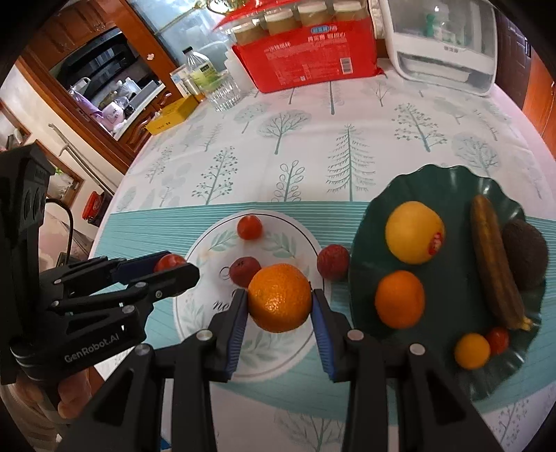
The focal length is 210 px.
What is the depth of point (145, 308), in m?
0.098
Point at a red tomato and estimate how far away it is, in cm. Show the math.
Pixel: (250, 226)
Opposite edges: (249, 214), (249, 240)
Span in the image = 240 − 214 = 26 px
Real span ≈ 2.9 cm
Distance from the camera = focal length × real span / span in the image = 210 × 2.9 / 26 = 23.4 cm
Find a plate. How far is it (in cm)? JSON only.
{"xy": [444, 284], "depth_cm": 15.1}
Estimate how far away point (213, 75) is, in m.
0.470
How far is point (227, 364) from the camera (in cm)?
6.8
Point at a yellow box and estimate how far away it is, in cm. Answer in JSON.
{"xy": [174, 113], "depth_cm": 50.5}
